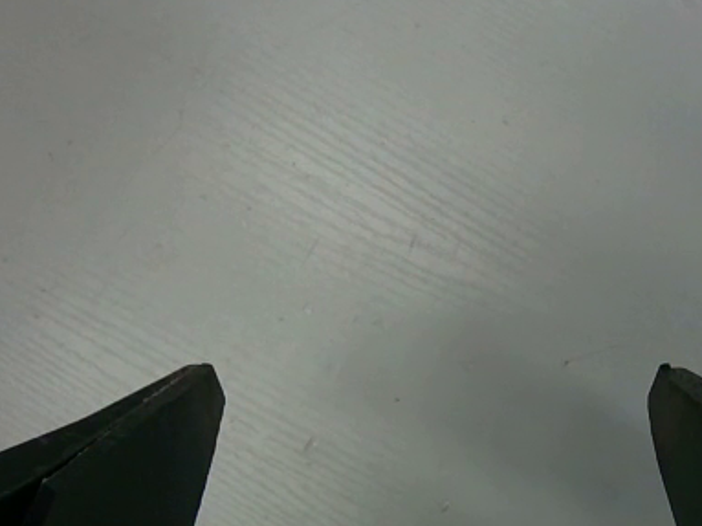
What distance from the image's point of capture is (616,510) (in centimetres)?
24.8

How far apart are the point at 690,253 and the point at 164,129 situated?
0.648ft

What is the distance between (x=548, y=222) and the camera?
0.842 ft

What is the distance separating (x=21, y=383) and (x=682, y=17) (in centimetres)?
27.7

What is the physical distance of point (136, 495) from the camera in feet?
0.373

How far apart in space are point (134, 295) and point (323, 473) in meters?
0.094

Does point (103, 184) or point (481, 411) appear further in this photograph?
point (103, 184)

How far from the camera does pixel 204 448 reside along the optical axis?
144 mm

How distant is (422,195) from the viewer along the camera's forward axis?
0.263 m

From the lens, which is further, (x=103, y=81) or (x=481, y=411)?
(x=103, y=81)

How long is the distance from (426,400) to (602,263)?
0.081 meters

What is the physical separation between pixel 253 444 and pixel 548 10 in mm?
192

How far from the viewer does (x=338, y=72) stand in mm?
269

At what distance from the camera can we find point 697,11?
0.255m

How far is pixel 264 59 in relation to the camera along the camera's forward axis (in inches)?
10.71

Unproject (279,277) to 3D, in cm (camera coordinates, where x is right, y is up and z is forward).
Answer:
(-2.5, -0.5, 26.7)

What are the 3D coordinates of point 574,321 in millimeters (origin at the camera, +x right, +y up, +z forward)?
(81, -21, 253)

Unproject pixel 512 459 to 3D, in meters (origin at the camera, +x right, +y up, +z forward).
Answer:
(0.058, -0.070, 0.253)

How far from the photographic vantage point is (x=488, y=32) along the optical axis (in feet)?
0.864

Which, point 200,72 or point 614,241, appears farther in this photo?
point 200,72

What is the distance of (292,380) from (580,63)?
156 mm
